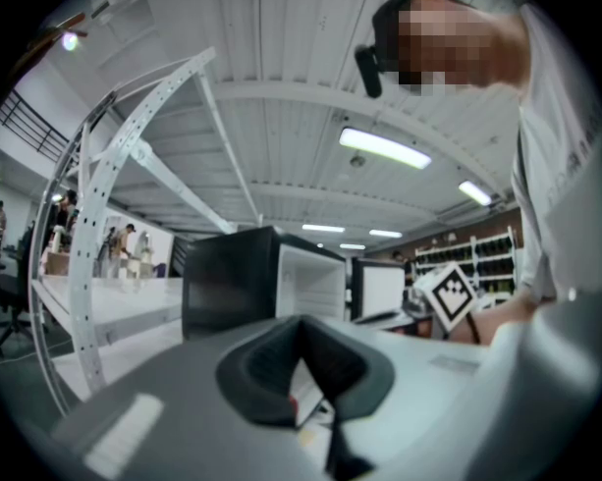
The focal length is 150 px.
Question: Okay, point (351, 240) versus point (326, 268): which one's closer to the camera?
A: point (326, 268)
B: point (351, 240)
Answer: A

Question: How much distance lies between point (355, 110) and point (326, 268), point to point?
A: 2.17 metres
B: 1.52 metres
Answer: B

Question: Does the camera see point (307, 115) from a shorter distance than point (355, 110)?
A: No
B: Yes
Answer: A

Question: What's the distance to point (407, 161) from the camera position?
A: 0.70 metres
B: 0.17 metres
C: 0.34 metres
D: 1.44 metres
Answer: D

